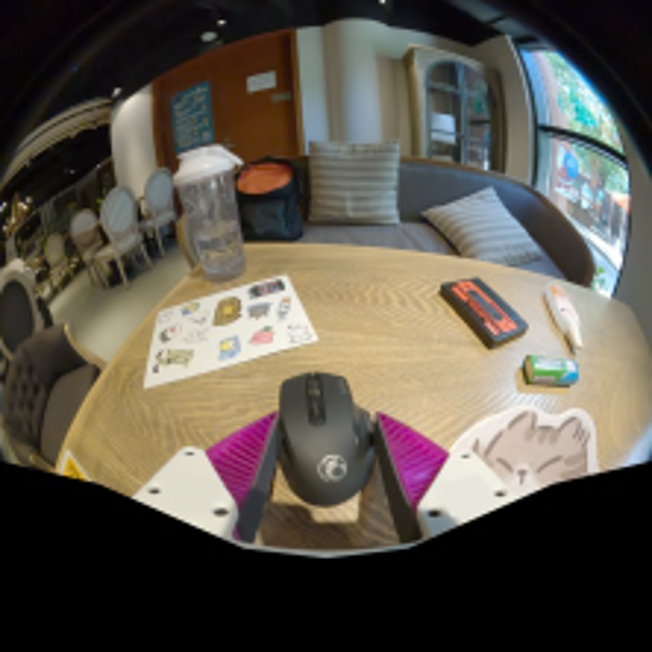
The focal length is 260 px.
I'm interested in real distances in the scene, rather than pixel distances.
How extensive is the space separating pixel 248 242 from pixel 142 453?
1.012 meters

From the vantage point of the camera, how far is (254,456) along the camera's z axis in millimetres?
104

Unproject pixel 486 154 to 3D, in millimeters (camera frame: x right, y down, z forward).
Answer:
(1468, -1575, 1579)

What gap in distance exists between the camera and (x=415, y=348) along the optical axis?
0.886ft

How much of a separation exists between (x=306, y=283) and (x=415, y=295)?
158mm

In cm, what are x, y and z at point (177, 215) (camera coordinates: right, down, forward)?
(-197.1, -146.0, 276.4)

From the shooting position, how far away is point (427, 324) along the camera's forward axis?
0.971 feet

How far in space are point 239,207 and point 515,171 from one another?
86.04 inches

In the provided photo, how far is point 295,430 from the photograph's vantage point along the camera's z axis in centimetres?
13.4

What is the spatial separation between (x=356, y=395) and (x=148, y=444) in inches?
8.59

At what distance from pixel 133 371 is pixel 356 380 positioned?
28.2cm

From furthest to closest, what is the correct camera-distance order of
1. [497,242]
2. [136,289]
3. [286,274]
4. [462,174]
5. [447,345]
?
1. [136,289]
2. [462,174]
3. [497,242]
4. [286,274]
5. [447,345]

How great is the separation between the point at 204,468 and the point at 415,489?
0.279 ft

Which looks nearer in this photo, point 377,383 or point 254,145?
point 377,383

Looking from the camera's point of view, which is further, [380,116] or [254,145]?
[254,145]

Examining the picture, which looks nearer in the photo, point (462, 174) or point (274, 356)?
point (274, 356)

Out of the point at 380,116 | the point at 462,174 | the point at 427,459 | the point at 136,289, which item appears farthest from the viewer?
the point at 136,289

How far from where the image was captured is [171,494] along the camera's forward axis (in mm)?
64

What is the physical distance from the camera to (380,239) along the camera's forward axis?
101.8 centimetres

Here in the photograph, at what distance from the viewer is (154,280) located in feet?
6.975

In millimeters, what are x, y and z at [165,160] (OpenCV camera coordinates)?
(-2017, -2085, 2209)

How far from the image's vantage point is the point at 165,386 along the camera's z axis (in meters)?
0.246

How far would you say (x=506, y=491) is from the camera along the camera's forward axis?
0.060 metres
